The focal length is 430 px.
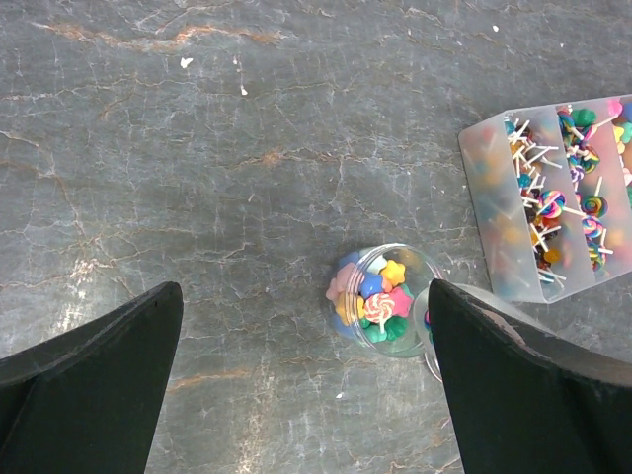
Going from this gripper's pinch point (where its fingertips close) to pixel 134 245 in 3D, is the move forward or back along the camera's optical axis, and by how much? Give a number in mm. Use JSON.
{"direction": "forward", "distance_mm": 148}

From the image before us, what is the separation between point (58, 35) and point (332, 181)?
22.4cm

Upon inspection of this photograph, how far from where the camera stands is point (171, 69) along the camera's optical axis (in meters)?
0.317

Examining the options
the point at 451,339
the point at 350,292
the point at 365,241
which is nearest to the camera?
the point at 451,339

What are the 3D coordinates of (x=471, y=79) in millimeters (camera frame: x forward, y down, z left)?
(429, -158, -156)

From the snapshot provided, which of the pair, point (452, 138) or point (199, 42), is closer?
point (199, 42)

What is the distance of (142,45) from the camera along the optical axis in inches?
12.21

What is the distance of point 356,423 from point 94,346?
303 mm

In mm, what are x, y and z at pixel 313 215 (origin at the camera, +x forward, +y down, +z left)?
(351, -17, 2)

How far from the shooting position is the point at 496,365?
9.7cm

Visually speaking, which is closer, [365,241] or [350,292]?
[350,292]

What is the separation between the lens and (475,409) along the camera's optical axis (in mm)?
108

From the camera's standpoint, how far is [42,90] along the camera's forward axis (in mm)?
283

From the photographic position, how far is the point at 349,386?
35.1cm

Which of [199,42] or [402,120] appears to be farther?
[402,120]

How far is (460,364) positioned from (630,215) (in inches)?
16.16

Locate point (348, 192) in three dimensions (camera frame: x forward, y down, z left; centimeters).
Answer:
(36.5, -3.8, -2.7)

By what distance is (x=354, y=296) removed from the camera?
307 millimetres

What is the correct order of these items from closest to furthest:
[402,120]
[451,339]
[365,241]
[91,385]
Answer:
[91,385] → [451,339] → [365,241] → [402,120]

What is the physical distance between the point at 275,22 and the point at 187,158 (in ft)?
0.457

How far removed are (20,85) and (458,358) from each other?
0.315 metres

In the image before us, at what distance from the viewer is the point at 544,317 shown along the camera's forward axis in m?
0.441

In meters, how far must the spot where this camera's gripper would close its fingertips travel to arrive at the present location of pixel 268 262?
0.187

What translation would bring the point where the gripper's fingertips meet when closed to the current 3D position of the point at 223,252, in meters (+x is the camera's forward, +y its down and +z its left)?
(0.172, -0.008, 0.065)

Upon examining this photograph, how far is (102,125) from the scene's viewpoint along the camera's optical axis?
29.6 centimetres

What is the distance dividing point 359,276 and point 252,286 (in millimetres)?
83

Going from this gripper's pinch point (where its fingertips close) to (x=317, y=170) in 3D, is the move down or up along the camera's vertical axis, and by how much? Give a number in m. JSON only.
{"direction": "up", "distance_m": 0.074}
